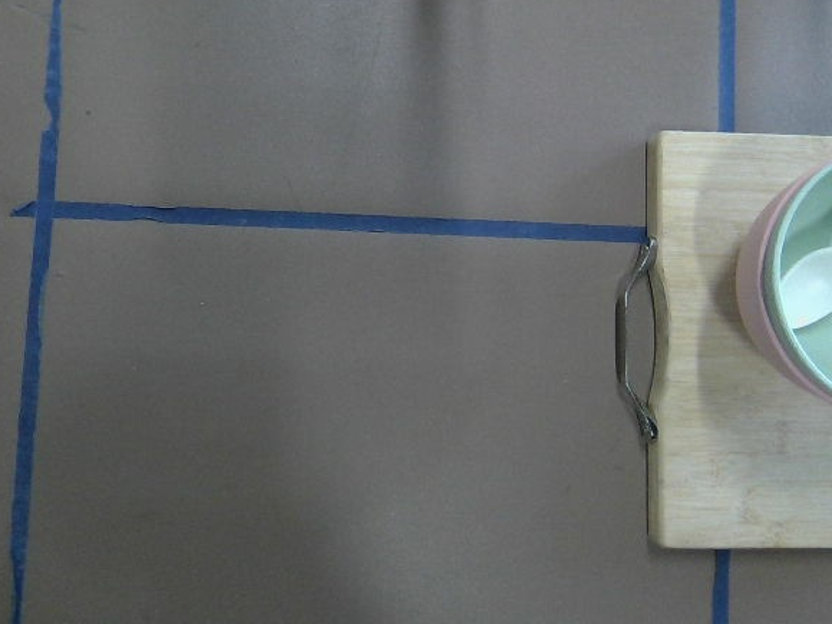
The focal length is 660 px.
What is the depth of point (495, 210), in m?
0.394
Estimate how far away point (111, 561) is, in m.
0.371
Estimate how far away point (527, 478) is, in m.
0.385
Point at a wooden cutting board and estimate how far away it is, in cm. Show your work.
Location: (740, 456)
Endpoints: (739, 134), (739, 547)
Apparent size = 547 − 134 = 413 px
True size ≈ 23.8 cm
Depth = focal length × true size ÷ apparent size = 660 × 23.8 ÷ 413 = 38.0 cm
